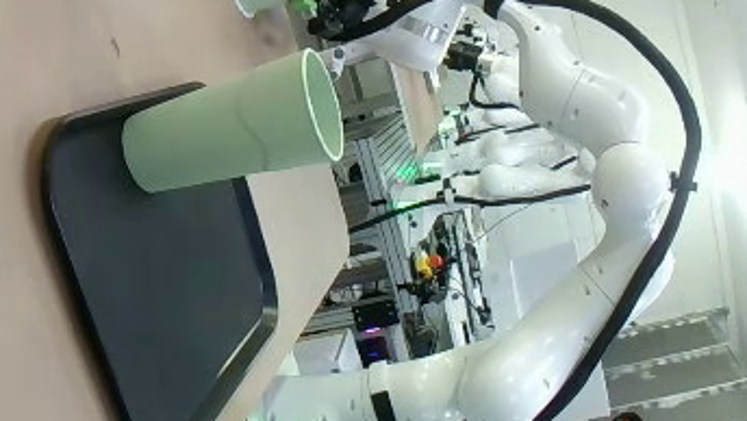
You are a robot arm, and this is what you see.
Suppose the photo fades out column by column, beginning on the left. Is the black tray located at (168, 283) gone before the middle of the picture?
Yes
Panning which way, left or right, would be a mistake if you want the cups centred in the shot?
Right
Which way should the cups be pushed to move it toward the nearest side edge of the photo, right or left?
Left
